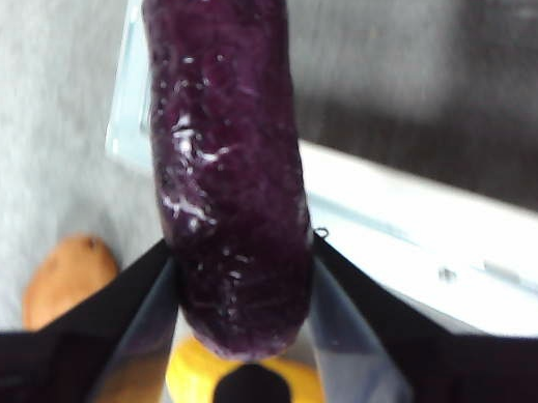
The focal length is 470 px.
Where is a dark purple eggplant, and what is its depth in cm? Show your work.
Position in the image: (233, 210)
Opposite edges: (152, 137), (294, 123)
Span in pixels = √((294 - 152)² + (137 - 123)²) = 143 px
True span ≈ 3.2 cm
Distance = focal length · true span / span in pixels = 470 · 3.2 / 143 = 10.5 cm
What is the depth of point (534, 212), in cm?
18.7
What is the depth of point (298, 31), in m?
0.249
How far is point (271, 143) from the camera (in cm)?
9.9
